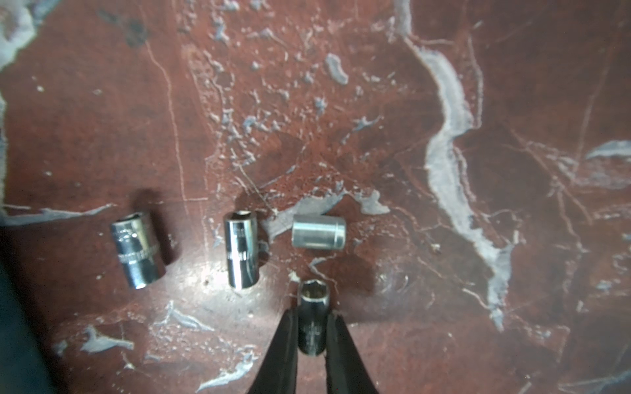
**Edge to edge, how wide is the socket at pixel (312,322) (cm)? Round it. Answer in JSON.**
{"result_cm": 1}

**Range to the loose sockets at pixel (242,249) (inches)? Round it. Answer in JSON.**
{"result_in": 3}

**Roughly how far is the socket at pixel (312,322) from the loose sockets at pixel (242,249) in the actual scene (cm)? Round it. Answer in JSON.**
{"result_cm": 4}

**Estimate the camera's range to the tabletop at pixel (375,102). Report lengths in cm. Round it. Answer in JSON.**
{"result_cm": 8}

